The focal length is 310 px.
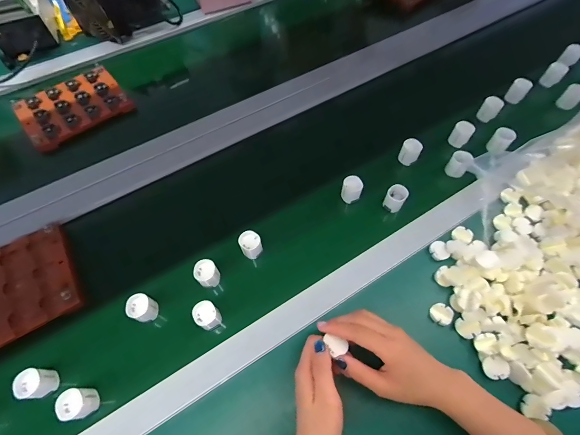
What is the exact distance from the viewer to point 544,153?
1.661 ft

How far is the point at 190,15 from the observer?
751mm

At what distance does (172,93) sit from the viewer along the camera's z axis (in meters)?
0.88

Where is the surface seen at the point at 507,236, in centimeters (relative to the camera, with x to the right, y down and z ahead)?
(30.5, 2.6, 43.1)

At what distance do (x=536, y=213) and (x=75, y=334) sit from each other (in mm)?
692

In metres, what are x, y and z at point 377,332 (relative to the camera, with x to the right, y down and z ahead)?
(0.093, 0.123, 0.328)

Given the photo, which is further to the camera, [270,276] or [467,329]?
[270,276]

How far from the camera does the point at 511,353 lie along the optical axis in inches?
14.48

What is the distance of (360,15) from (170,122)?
2.150 ft

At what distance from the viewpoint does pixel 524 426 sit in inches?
12.27

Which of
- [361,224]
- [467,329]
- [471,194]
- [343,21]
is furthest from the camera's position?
[343,21]

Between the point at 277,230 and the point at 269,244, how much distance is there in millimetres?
36

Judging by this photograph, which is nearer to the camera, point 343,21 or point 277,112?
point 277,112

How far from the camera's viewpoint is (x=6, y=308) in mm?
422

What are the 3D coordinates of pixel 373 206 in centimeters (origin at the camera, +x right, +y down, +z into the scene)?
(16.3, -2.1, 60.3)

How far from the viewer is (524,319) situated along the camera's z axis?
37.4 centimetres

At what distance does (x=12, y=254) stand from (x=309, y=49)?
0.78 m

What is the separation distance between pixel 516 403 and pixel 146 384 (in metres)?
0.48

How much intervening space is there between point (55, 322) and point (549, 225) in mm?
710

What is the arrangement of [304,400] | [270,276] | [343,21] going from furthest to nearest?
1. [343,21]
2. [270,276]
3. [304,400]

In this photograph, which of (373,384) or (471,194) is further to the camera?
(471,194)

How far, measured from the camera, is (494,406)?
31.9cm

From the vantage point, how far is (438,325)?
1.325ft
